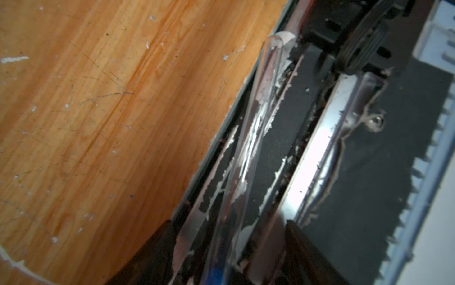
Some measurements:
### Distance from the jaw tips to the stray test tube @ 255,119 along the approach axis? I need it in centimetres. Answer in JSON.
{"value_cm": 3.8}

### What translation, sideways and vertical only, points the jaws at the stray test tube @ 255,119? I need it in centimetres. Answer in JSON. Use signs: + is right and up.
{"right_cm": 1.7, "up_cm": 5.1}

